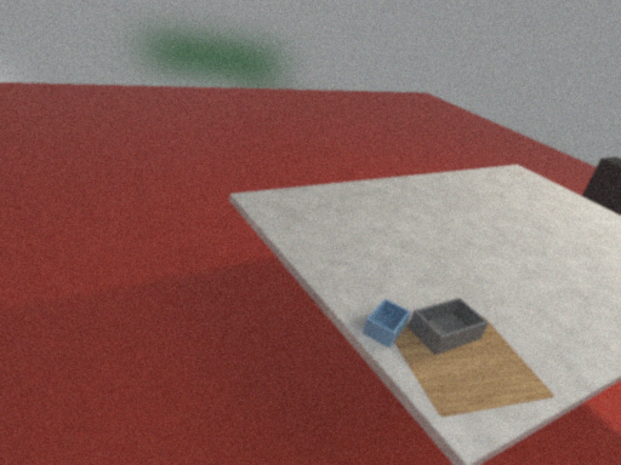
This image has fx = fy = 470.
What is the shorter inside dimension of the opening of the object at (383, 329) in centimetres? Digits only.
5.9
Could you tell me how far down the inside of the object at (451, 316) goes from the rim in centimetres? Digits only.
4.7
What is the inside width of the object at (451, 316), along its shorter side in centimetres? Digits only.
8.4
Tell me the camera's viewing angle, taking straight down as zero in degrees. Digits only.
60
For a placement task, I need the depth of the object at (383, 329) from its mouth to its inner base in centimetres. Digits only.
4.0
